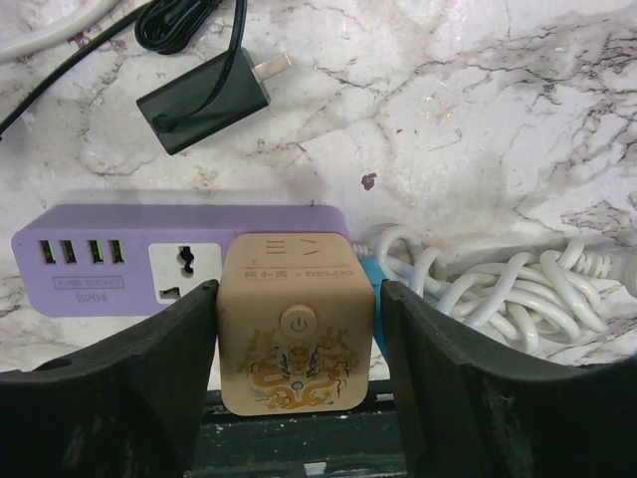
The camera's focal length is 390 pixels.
Give me the range from the camera to the point at <369, 433>.
a: 93mm b: 198mm c: 136mm d: 289mm
d: 289mm
How far off is the point at <127, 19> from whoever took this picture?
a: 170mm b: 359mm c: 247mm d: 117mm
a: 170mm
Distance of the point at <118, 267> from the lens?
a: 484mm b: 301mm c: 187mm d: 116mm
c: 187mm
Give me the direct distance from the point at <127, 19> to the point at <118, 267>.
a: 196mm b: 37mm c: 64mm d: 112mm
d: 112mm
how far the point at <105, 84> from the point at <143, 338>
a: 258mm b: 84mm c: 48mm d: 147mm
d: 147mm
How far into the scene is the point at <105, 84>, counting from the camera?
a: 183mm b: 96mm
a: 183mm
